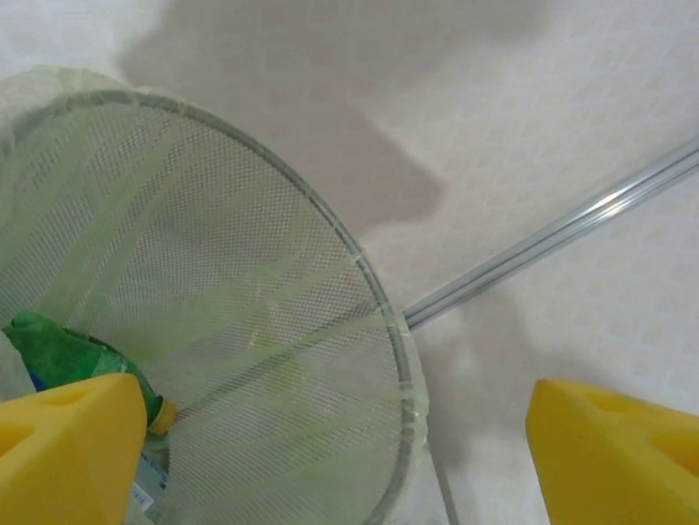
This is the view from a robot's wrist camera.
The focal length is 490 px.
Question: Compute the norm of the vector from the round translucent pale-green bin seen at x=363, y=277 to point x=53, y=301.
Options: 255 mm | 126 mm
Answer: 255 mm

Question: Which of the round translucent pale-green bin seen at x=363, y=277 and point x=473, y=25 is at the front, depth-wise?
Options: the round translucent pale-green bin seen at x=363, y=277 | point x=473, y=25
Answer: the round translucent pale-green bin seen at x=363, y=277

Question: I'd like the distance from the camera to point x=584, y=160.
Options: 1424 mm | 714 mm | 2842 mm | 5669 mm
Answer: 714 mm

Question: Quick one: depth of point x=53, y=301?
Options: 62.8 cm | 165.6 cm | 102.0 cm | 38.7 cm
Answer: 38.7 cm

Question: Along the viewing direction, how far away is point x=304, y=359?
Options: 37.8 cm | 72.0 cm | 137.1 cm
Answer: 37.8 cm

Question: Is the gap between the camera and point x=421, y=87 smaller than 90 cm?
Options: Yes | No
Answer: Yes

